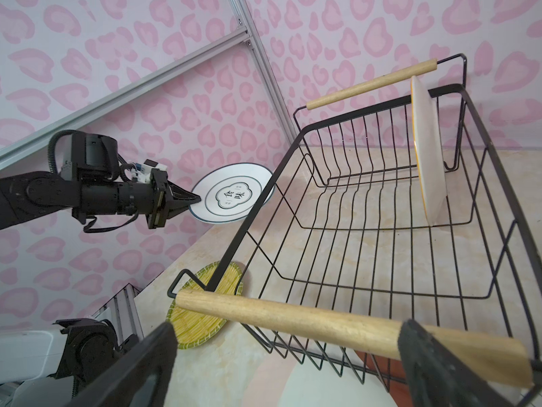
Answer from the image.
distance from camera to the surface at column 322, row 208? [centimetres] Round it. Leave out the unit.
55
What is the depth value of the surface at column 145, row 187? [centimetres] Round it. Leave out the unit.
44
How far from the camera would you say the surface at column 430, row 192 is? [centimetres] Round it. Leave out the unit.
28
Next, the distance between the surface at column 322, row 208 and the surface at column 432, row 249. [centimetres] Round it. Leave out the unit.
25
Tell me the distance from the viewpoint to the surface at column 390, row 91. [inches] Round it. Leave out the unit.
22
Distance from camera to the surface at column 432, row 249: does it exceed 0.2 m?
yes
